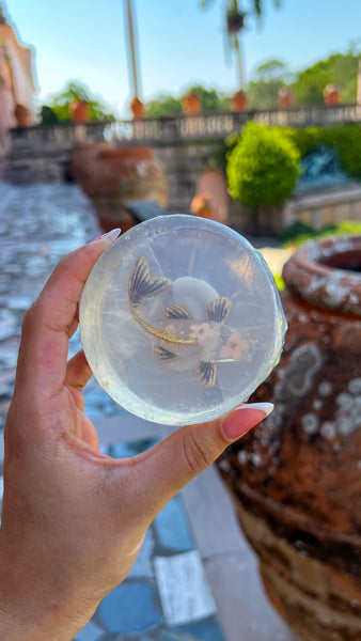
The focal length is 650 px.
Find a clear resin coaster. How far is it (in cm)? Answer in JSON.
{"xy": [181, 319], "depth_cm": 24.8}
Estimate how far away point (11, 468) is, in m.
0.26
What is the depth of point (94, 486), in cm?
25.9
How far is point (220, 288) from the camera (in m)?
0.25
